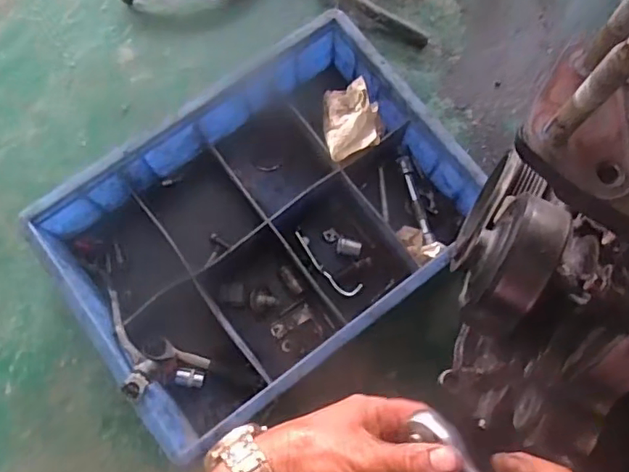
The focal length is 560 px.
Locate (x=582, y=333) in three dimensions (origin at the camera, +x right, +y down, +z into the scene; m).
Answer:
(0.144, 0.052, 0.298)

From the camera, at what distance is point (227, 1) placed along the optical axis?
0.781 m

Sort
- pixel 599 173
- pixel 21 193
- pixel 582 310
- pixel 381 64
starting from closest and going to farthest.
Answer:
pixel 599 173 < pixel 582 310 < pixel 381 64 < pixel 21 193

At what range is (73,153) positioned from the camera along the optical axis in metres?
0.726

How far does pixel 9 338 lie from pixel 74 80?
1.109 feet

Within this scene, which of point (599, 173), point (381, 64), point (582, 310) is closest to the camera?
point (599, 173)

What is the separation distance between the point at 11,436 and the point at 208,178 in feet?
1.231

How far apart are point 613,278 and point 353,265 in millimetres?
402

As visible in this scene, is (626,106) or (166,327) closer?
(626,106)

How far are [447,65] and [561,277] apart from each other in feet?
1.715

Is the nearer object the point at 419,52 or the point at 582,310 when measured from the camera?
the point at 582,310

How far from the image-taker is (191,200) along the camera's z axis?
2.360 ft

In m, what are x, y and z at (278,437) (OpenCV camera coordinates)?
(-0.021, 0.117, 0.326)

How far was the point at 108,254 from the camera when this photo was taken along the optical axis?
2.233ft

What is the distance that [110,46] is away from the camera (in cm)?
75.8

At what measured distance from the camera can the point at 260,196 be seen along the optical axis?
0.717 meters

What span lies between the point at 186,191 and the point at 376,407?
0.444 metres

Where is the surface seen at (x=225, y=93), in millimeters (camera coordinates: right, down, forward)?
(-102, -163, 647)

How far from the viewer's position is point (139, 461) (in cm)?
63.6

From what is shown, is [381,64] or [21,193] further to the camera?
[21,193]

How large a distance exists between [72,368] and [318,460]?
449mm

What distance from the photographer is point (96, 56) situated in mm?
756

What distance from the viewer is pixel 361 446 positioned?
1.066 ft
